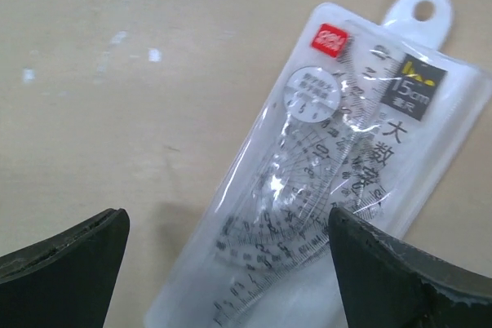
How wide should I open the fingers to get around the small red label near (329, 42)? Use mm. Roughly is fine. 14 mm
Between the small red label near (329, 42) and the white packet near (374, 104), how far is it? Use mm. Roughly is fine. 35 mm
